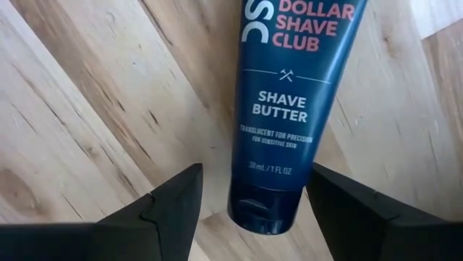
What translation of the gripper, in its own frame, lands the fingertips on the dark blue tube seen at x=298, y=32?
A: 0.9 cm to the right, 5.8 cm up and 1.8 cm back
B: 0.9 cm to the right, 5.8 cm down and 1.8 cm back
A
